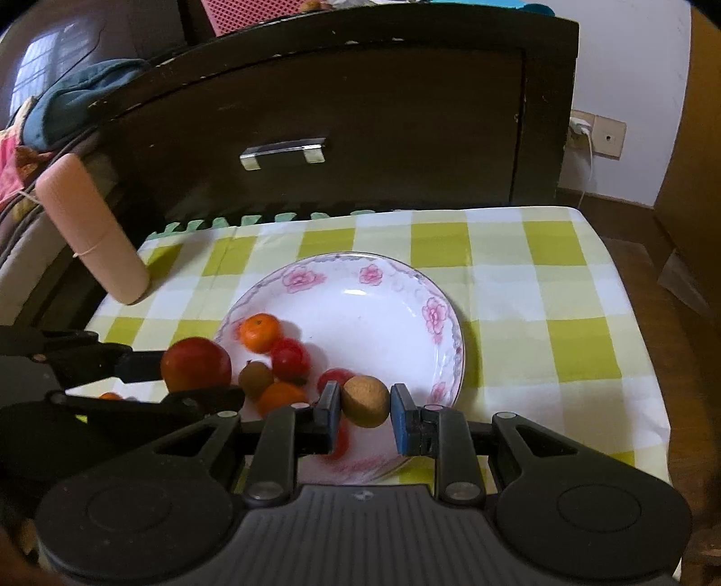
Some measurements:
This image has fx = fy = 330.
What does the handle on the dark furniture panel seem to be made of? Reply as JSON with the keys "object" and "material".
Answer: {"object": "handle", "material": "metal"}
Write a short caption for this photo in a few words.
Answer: Gripper above a plate of small fruits
what depth is the metal handle at (x=282, y=152) at
I need it in inches. Round it.
Answer: 11 in
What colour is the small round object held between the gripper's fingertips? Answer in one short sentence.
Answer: The small round object is brown.
Quick one: depth of the spot at (x=195, y=364)? I need it in inches. Round it.
Answer: 6 in
